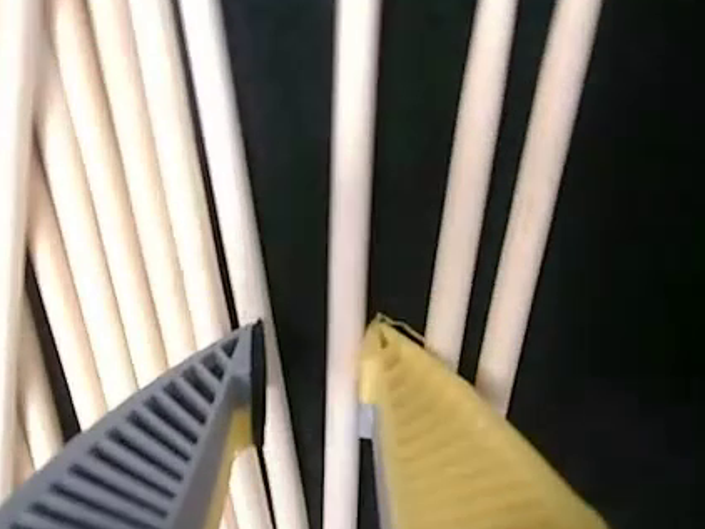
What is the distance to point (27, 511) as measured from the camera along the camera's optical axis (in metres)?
0.09

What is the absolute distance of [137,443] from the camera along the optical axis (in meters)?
0.10

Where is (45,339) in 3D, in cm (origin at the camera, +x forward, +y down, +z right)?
(14.8, 1.5, -6.1)

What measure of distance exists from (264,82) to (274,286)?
3.7 cm

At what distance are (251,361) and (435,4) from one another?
2.50 inches

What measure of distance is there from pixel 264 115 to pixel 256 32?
0.54 inches

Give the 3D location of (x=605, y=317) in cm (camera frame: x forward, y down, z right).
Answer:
(14.0, 0.9, 4.5)

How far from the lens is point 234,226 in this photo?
0.13 metres

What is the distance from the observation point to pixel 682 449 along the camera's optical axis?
151mm

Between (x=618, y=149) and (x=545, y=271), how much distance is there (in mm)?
24

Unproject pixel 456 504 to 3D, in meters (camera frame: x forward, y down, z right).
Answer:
(0.093, 0.028, 0.012)

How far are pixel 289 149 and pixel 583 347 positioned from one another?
65 mm

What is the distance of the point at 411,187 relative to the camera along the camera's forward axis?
13.1cm

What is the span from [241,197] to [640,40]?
0.07m

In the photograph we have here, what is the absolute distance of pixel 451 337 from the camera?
0.14m

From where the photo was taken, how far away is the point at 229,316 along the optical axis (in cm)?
14.5

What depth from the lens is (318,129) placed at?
12.7 centimetres

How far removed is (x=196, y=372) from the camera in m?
0.11
